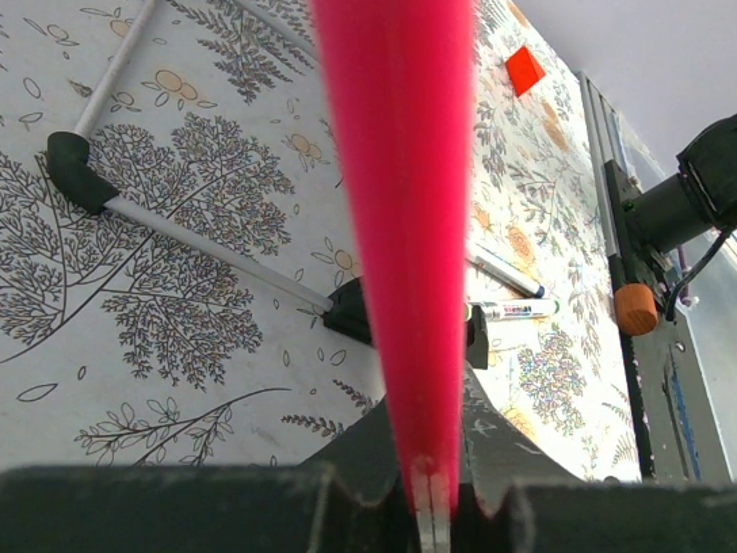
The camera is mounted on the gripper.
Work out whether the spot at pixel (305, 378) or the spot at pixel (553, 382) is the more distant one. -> The spot at pixel (553, 382).
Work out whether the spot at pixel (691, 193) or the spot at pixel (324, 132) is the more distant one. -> The spot at pixel (691, 193).
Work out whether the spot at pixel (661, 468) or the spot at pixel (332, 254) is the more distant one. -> The spot at pixel (661, 468).
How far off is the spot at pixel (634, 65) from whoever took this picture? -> 75.6cm.
